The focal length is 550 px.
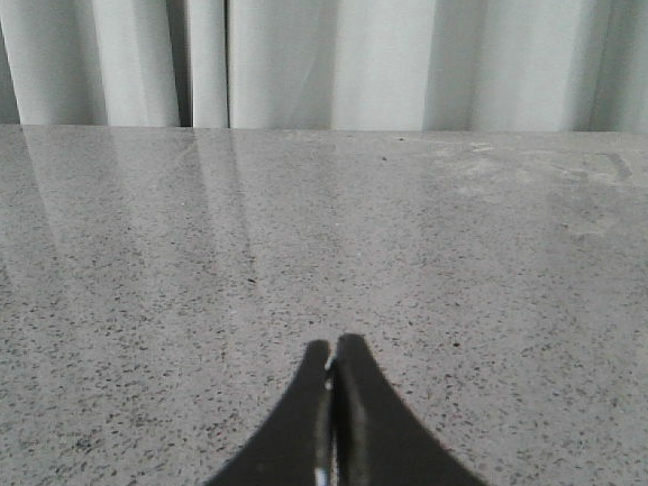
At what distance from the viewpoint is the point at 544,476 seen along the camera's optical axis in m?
0.20

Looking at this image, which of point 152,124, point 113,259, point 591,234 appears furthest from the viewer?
point 152,124

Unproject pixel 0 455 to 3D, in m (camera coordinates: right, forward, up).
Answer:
(-0.121, 0.213, -0.080)

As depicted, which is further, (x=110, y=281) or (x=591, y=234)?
(x=591, y=234)

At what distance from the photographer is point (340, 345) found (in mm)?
109

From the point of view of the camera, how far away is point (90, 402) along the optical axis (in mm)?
238

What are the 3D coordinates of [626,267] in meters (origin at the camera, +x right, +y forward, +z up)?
(0.186, 0.340, -0.015)

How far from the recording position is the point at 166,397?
240mm

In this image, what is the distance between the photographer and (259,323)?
28.9cm

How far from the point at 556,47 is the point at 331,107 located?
26.2 cm

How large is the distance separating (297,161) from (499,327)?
0.31m

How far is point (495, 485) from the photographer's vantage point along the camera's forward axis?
198 millimetres

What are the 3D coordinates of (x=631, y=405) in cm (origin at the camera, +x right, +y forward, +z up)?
(12.8, 23.2, -6.8)

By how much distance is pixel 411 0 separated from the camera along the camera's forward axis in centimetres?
58.8

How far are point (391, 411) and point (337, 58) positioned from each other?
61.2 cm

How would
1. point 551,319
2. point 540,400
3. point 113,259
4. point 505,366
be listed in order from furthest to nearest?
point 113,259, point 551,319, point 505,366, point 540,400

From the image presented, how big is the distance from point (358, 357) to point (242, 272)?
24.3 cm

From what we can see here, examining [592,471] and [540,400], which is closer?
[592,471]

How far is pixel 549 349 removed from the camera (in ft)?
0.87

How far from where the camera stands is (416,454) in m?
0.07

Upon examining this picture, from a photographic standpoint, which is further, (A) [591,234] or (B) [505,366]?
(A) [591,234]

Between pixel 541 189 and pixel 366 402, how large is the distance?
42.7 centimetres

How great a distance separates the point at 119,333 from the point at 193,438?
0.286 ft
